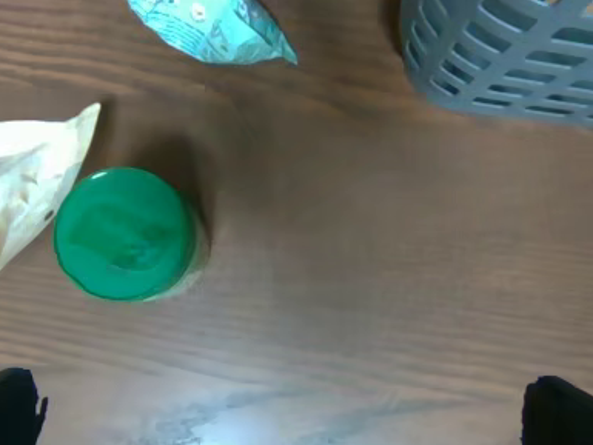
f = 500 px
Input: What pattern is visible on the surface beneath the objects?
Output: The surface has a brown wood-grain pattern with streaked lines.
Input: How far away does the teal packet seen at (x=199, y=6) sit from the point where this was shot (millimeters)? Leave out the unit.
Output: 303
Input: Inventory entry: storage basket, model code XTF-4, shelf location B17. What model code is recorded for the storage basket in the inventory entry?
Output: The recorded model code is XTF-4.
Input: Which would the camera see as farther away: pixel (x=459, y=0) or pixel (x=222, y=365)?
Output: pixel (x=222, y=365)
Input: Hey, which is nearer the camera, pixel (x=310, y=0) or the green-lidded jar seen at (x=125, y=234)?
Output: green-lidded jar seen at (x=125, y=234)
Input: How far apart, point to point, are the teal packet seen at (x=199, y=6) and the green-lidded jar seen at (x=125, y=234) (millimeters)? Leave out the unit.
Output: 154
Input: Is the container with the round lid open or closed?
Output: It is closed.
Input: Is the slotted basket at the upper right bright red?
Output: No, the slotted basket is a greyish blue.
